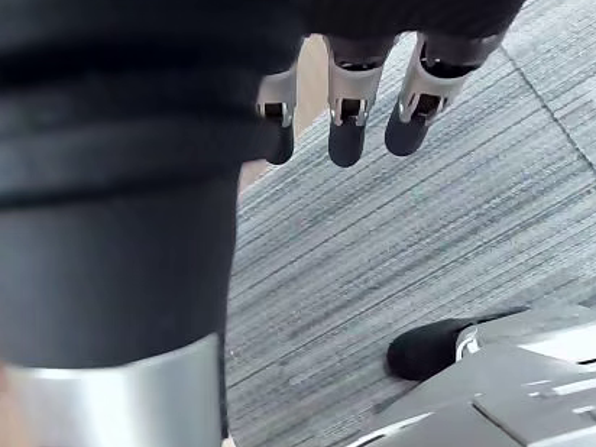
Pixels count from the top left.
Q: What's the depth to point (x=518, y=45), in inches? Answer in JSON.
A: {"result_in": 24.2}
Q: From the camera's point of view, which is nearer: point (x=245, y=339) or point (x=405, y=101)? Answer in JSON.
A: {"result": "point (x=405, y=101)"}
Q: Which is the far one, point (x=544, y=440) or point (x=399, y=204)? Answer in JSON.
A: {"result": "point (x=399, y=204)"}
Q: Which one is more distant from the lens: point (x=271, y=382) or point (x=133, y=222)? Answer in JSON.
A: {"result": "point (x=271, y=382)"}
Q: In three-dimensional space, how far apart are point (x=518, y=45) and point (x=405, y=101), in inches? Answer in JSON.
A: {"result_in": 22.1}
